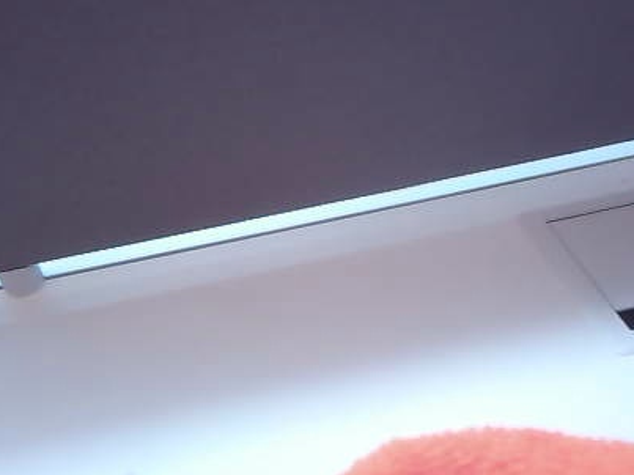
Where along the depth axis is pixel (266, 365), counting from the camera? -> 37.1 centimeters.
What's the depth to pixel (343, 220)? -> It's 45.8 centimeters away.
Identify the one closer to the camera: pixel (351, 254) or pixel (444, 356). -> The nearer one is pixel (444, 356).
